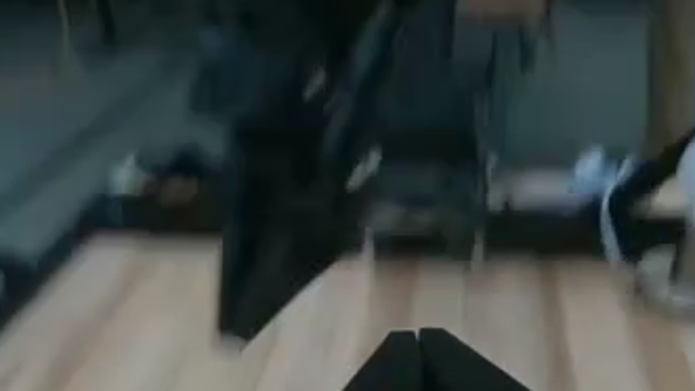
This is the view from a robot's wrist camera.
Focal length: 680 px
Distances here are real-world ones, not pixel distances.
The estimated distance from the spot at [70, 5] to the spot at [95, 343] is 4995 mm.
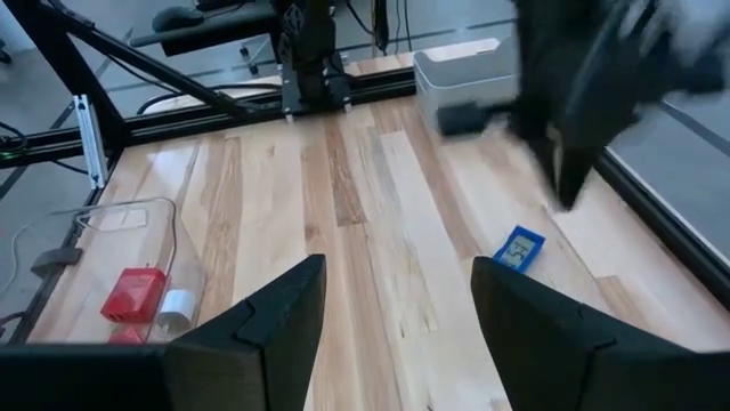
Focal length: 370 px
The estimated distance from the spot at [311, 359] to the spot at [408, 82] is 666 mm.
